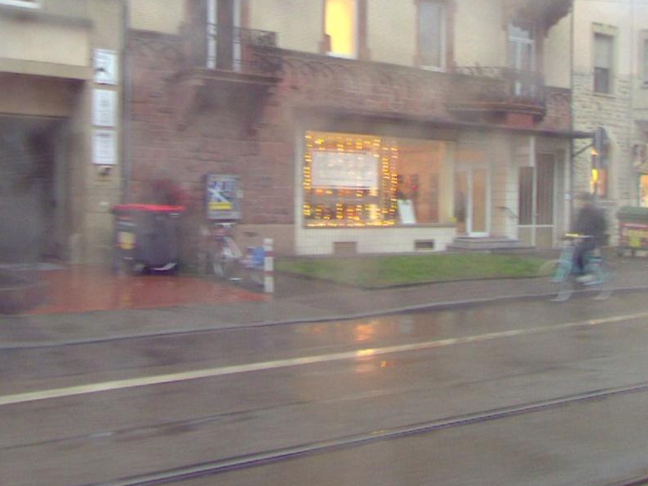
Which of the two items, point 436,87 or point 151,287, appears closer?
point 151,287

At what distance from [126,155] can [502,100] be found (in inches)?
470

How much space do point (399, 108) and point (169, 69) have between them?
24.4ft

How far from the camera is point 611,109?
29.8 m

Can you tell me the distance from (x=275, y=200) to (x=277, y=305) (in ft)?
28.4

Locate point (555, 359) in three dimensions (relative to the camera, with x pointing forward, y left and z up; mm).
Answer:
(8448, -2245, -1097)

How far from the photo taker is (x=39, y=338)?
8979 millimetres

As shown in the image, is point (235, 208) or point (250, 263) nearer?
point (250, 263)

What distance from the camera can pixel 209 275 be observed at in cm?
1524

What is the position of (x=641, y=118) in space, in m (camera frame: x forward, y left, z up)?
(30.46, -11.16, 4.29)

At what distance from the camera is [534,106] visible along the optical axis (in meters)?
26.0

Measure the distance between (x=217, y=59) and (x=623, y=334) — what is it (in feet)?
48.3

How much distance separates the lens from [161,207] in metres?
15.3

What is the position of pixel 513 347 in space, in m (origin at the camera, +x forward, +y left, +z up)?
(9.25, -2.02, -1.08)

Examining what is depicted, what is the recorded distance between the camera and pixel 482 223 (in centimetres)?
2660

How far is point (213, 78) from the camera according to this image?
18.6 m

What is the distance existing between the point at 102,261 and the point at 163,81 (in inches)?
168

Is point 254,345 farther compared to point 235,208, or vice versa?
point 235,208

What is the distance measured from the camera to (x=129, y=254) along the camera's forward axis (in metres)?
15.3

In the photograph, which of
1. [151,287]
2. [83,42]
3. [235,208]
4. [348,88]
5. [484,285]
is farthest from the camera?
[348,88]

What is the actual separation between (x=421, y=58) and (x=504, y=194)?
4.99 metres

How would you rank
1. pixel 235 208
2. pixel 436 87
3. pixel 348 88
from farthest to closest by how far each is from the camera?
pixel 436 87, pixel 348 88, pixel 235 208

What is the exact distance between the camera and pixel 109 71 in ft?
56.4
